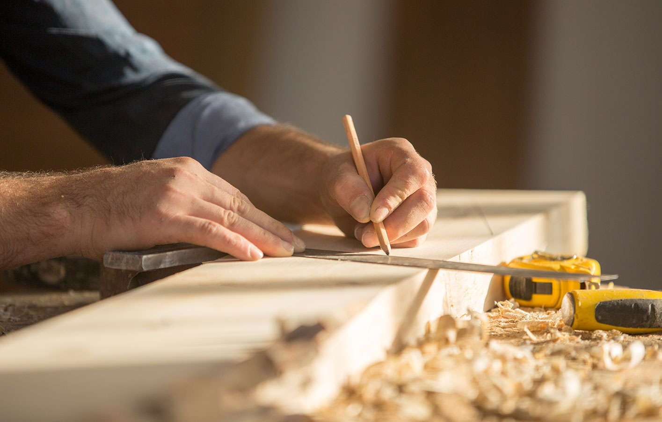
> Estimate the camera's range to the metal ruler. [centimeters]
59.3
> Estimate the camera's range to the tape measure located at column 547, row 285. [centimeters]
60.8
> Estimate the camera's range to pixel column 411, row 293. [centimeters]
52.0
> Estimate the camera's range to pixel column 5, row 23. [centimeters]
88.6
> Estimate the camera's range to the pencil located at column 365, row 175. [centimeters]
65.2
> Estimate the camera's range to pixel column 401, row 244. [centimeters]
64.2
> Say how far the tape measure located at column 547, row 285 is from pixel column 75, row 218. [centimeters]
33.3
